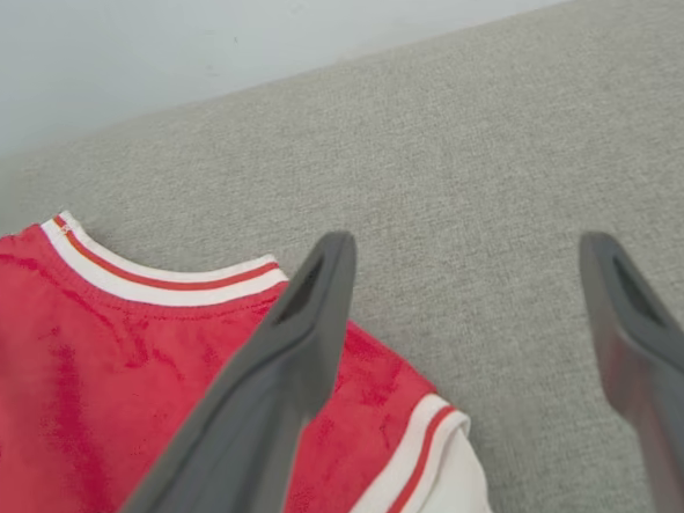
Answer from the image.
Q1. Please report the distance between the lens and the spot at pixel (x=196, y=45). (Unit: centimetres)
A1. 60.5 centimetres from the camera.

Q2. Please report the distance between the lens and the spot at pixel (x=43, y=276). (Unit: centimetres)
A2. 29.5 centimetres from the camera.

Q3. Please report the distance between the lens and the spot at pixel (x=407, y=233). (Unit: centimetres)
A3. 25.0 centimetres from the camera.

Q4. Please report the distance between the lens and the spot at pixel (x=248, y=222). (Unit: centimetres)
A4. 29.1 centimetres from the camera.

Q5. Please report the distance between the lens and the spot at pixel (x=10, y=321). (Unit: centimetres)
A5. 27.8 centimetres from the camera.

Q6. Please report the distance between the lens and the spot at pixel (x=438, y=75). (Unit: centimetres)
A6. 34.4 centimetres from the camera.

